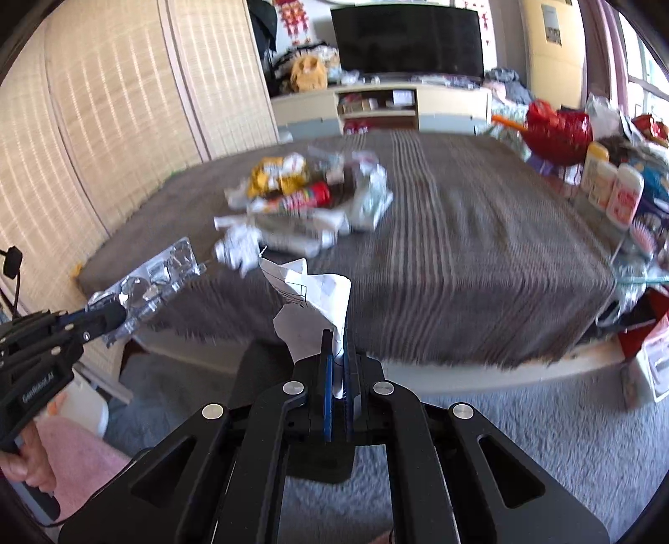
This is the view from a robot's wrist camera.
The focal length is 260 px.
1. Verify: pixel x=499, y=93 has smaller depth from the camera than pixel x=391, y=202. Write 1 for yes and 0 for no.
0
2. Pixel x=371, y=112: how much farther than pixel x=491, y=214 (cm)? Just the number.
114.2
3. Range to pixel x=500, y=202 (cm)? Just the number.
29.0
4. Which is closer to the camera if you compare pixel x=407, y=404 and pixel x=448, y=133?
pixel x=407, y=404
